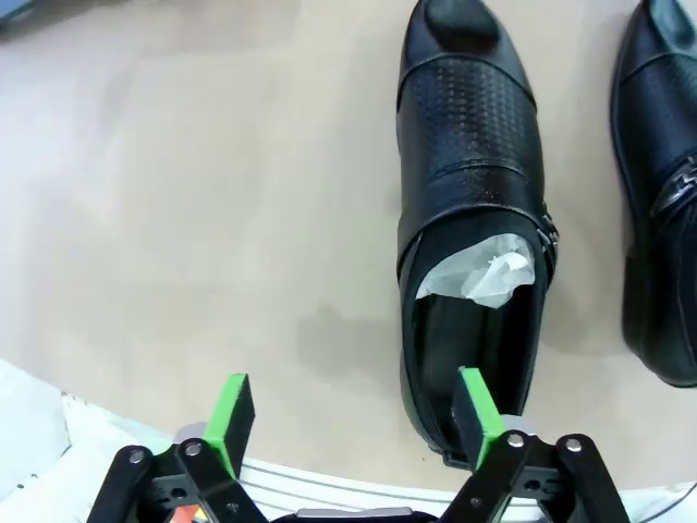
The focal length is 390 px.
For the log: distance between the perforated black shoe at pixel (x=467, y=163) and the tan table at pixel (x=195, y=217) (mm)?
196
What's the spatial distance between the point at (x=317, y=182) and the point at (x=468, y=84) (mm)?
115
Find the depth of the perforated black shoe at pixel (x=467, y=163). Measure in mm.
165
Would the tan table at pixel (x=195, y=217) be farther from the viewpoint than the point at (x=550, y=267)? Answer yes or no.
yes
